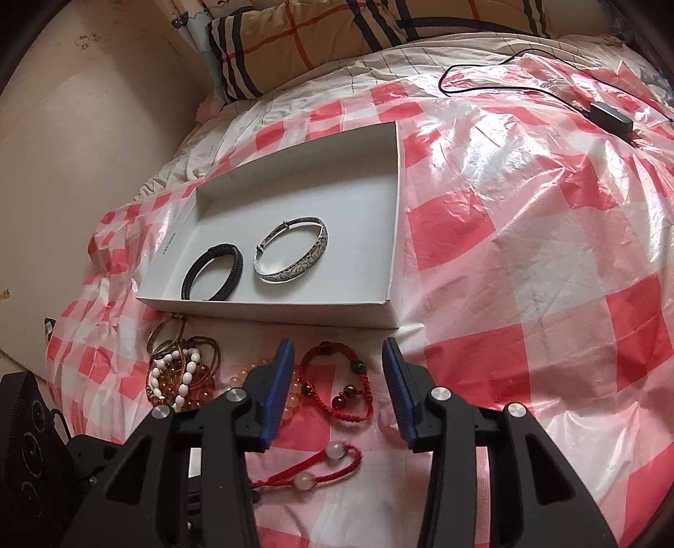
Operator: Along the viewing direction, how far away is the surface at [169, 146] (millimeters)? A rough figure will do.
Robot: 762 mm
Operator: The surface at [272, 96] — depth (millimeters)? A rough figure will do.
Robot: 647 mm
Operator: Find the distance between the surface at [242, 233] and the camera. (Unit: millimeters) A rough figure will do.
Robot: 256 mm
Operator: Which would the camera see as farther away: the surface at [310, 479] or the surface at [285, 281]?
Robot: the surface at [285, 281]
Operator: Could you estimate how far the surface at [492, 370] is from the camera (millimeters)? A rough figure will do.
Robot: 105 mm
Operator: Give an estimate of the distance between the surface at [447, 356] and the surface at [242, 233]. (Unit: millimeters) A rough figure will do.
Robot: 226 mm
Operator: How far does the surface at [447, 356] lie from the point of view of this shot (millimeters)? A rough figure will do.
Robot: 119 mm
